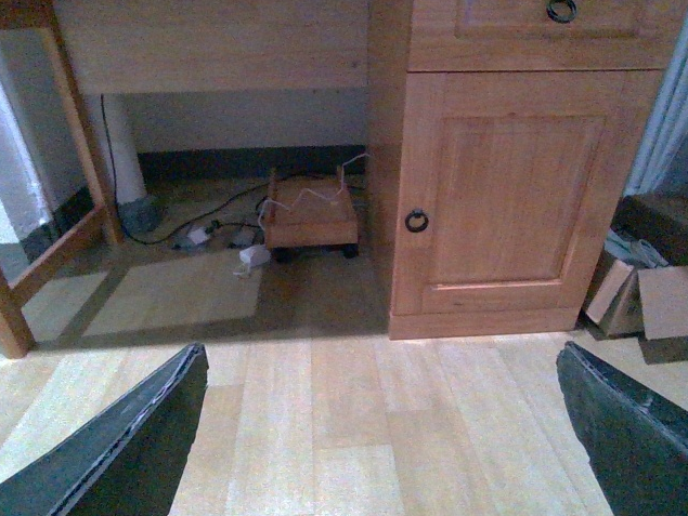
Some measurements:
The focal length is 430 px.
**the point at (61, 400) vs the point at (515, 73), which is further away**
The point at (61, 400) is further away.

**the point at (112, 173) vs the point at (400, 243), which is further away**
The point at (112, 173) is further away.

**the point at (170, 256) vs the point at (289, 483), which is further away**
The point at (170, 256) is further away.

